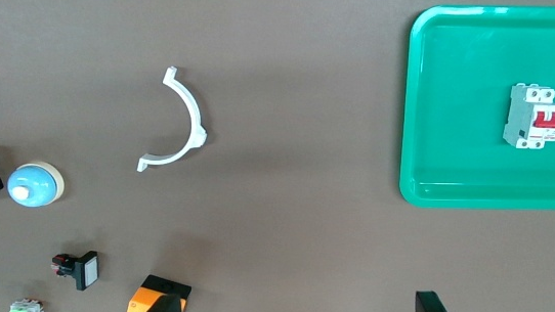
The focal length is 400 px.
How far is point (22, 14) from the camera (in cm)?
50.2
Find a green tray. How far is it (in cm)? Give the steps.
Position in the image: (425, 114)
Edge pixels: (524, 209), (526, 8)
Size in pixels = √((526 - 524)² + (209 - 8)²) = 201 px
True size ≈ 26.4 cm
Distance from the camera = focal length × true size / size in pixels = 400 × 26.4 / 201 = 52.5 cm
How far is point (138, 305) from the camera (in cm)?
55.9
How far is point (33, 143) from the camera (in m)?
0.554
